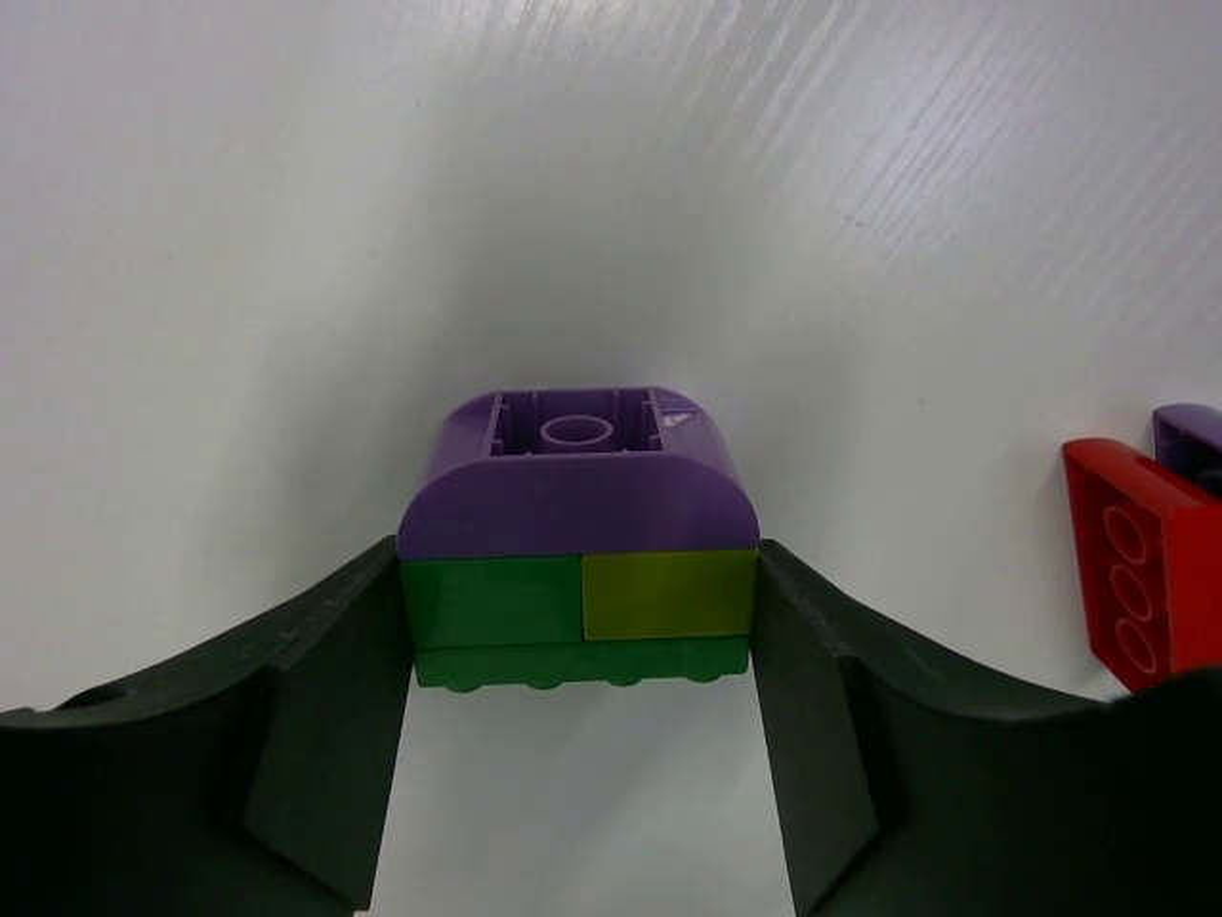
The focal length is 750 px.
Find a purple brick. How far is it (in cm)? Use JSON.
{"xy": [600, 469], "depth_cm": 12.6}
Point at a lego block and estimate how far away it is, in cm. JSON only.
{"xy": [516, 600], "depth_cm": 13.5}
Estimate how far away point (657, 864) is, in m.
0.215
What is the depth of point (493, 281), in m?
0.142
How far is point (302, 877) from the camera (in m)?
0.082
